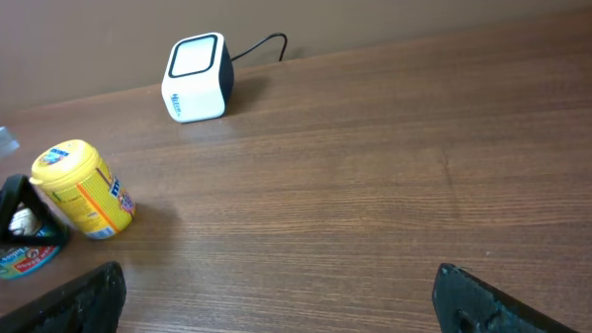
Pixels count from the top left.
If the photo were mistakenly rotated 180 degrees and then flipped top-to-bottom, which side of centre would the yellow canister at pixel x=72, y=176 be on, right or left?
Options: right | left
right

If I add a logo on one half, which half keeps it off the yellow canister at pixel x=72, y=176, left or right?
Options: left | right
right

